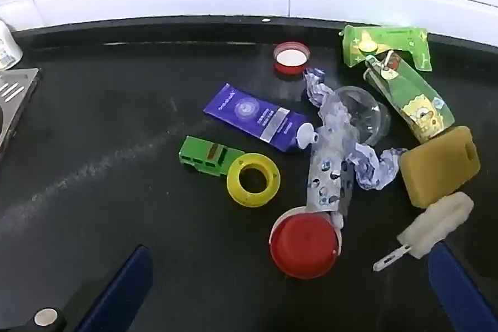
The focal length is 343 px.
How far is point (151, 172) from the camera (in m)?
0.40
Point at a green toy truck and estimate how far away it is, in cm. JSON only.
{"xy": [206, 156], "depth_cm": 38.0}
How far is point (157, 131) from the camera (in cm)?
42.4
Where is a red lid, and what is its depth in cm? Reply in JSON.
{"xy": [305, 244], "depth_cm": 31.1}
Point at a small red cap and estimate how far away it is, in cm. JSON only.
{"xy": [291, 57], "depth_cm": 46.9}
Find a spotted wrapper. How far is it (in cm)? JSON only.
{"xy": [330, 171], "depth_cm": 37.4}
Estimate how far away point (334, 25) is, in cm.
46.8
